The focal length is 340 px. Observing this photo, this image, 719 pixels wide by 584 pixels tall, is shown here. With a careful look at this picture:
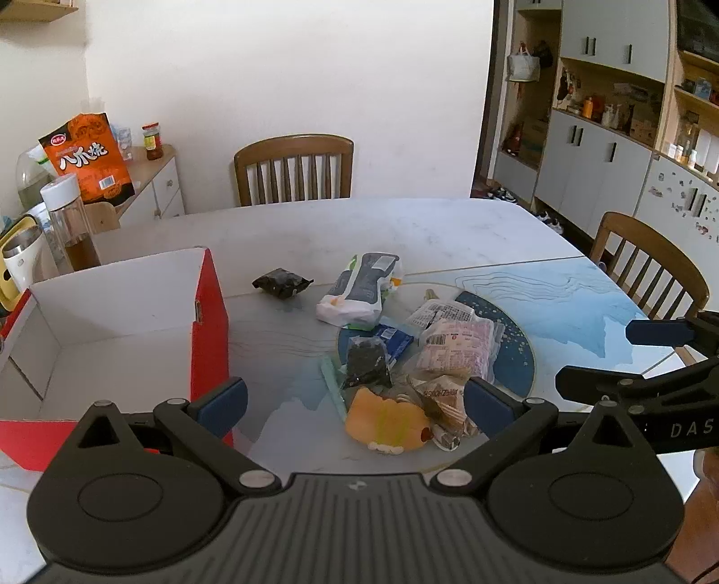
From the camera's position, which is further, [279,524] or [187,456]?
[187,456]

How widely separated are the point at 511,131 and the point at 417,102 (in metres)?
1.999

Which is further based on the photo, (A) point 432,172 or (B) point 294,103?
(A) point 432,172

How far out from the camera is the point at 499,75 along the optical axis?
2366 mm

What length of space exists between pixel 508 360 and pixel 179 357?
0.393 m

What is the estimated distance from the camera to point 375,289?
390 millimetres

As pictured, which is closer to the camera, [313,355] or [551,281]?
[313,355]

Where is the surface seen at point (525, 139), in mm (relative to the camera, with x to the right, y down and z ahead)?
(1469, -1380, 2411)

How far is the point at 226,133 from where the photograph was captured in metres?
1.086

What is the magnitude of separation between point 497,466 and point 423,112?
141.3cm

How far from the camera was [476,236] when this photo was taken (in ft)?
2.020

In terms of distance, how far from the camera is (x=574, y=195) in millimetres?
2011

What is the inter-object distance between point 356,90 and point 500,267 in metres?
0.955

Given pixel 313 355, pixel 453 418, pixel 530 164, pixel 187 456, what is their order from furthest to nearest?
pixel 530 164
pixel 313 355
pixel 453 418
pixel 187 456

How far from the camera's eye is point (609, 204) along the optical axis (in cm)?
171.1

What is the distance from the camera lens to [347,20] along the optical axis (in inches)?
35.73

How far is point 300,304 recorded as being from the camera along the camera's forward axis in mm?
444

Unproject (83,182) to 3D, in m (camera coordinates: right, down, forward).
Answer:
(-0.639, -0.274, 0.562)

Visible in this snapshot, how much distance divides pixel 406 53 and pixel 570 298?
110.3 cm

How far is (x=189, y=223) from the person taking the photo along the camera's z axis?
0.628 metres

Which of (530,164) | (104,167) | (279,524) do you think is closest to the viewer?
(279,524)

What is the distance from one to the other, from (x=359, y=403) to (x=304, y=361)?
0.112 meters

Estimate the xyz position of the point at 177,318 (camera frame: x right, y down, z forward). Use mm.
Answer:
(-225, 24, 383)
